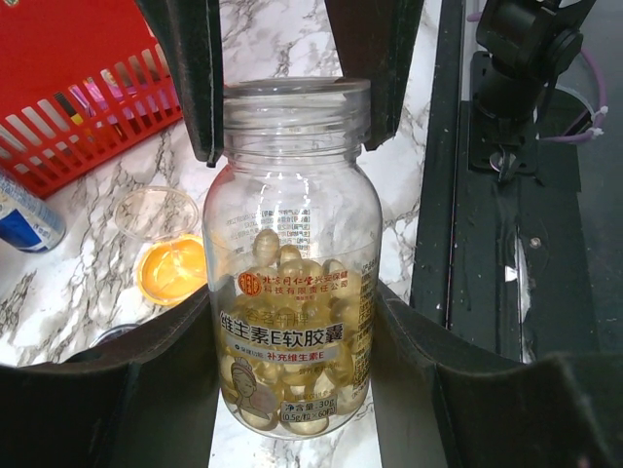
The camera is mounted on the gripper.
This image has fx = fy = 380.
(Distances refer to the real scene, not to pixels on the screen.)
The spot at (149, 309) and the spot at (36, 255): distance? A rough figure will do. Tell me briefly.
I'd say 15cm.
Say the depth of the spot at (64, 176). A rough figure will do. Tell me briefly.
Roughly 43cm from the viewpoint.
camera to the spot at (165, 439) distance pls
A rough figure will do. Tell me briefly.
It's 8cm away.
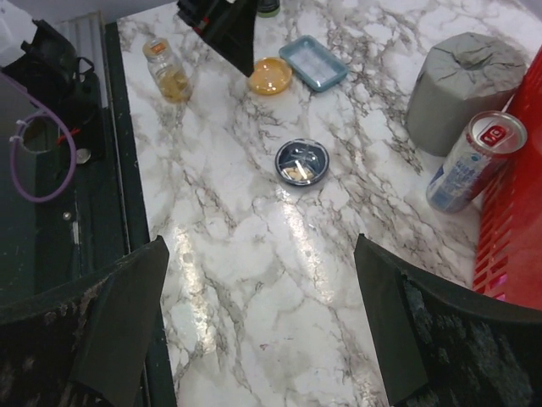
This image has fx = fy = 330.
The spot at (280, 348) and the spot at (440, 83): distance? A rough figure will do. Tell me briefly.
I'd say 35cm.
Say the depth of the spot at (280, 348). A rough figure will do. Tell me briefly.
Roughly 37cm from the viewpoint.
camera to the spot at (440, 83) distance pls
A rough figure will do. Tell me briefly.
It's 38cm away.
